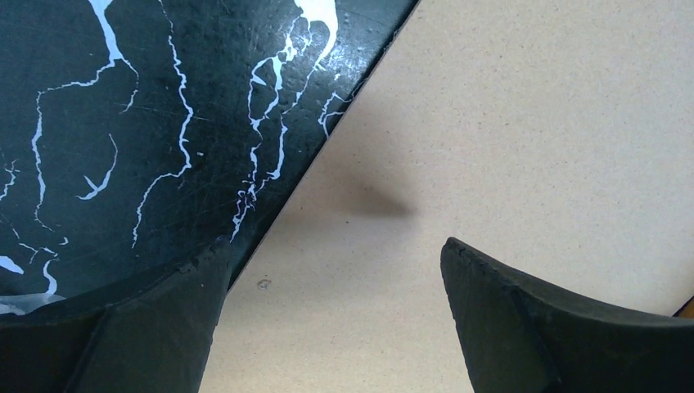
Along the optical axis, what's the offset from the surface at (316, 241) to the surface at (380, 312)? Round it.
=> 1 inch
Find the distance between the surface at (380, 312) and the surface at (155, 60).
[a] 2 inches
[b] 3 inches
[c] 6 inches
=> [c] 6 inches
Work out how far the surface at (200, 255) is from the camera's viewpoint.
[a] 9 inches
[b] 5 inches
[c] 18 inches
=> [b] 5 inches
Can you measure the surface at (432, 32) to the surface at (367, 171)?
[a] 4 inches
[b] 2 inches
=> [b] 2 inches
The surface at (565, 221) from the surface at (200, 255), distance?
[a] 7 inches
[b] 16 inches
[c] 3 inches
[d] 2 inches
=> [a] 7 inches
